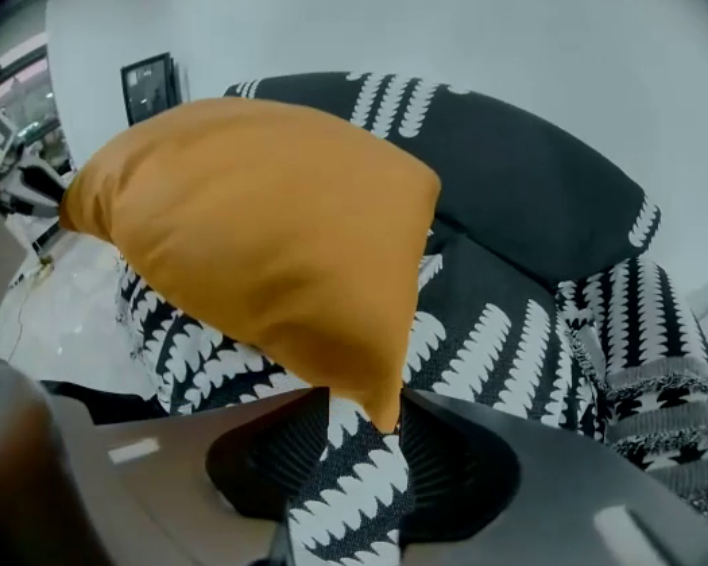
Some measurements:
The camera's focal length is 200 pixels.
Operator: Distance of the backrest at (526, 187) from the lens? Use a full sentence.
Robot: From the lens, the backrest at (526, 187) is about 0.30 metres away.
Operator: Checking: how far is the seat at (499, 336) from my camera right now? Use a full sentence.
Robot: The depth of the seat at (499, 336) is 0.23 metres.
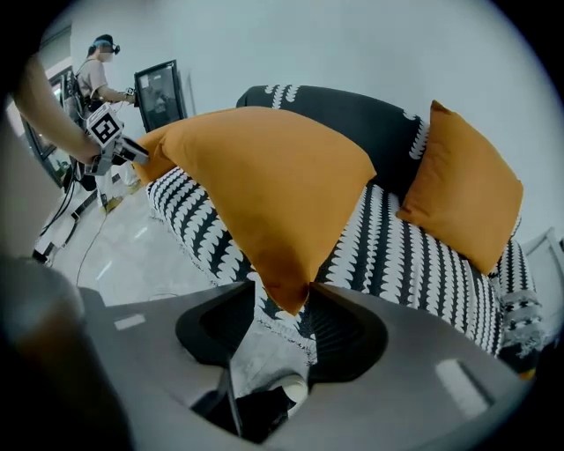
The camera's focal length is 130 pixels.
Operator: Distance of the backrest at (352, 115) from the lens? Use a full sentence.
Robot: From the lens, the backrest at (352, 115) is about 0.33 metres away.
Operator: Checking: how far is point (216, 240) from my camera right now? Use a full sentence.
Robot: The depth of point (216, 240) is 0.29 metres.
